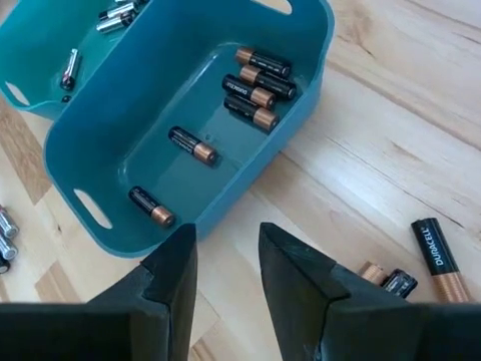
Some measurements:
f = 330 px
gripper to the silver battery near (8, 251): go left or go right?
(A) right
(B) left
B
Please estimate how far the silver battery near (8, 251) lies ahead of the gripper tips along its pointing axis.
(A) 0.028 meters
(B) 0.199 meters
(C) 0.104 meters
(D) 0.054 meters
B
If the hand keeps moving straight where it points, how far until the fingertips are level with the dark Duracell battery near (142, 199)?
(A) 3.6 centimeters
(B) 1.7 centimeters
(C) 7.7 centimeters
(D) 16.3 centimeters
D
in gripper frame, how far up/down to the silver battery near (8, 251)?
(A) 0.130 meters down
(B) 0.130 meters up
A
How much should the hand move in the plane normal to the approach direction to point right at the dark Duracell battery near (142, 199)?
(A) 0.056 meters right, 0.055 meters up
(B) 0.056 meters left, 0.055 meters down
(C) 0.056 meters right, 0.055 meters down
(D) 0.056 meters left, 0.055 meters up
B
